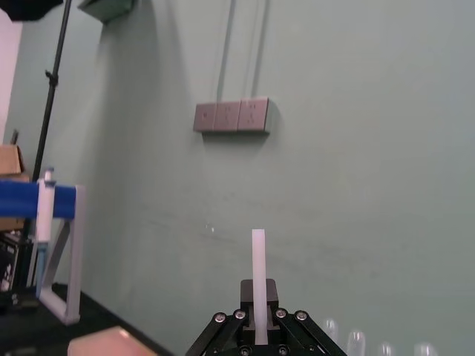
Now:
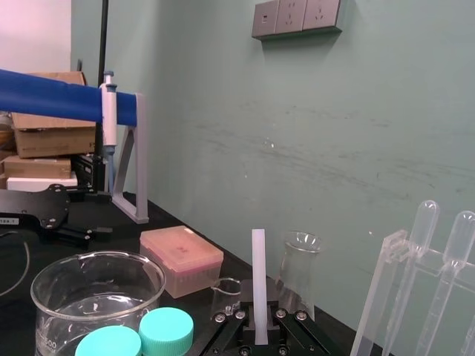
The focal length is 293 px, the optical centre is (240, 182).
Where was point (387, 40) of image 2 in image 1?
[305, 144]
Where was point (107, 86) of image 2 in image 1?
[45, 182]
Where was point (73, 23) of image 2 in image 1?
[14, 95]
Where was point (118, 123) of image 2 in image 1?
[54, 217]
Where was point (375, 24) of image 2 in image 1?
[296, 130]
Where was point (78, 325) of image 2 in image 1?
out of view
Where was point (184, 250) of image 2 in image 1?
out of view
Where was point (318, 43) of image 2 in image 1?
[250, 141]
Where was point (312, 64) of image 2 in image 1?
[246, 158]
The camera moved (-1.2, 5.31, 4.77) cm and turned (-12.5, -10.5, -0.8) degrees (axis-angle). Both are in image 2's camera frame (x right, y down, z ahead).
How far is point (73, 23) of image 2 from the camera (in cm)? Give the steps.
Same point in image 1: (14, 95)
Lens distortion: small
Corrected for the turn = (14, 95) rotated by (12.5, 10.5, 0.8) degrees = (76, 32)
Shift in y = 32 − 23 = 9 px, too small to triangulate
Estimated depth ≈ 220.6 cm
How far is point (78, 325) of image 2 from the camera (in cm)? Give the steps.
Same point in image 1: out of view, so can't triangulate
Estimated depth ≈ 18.5 cm
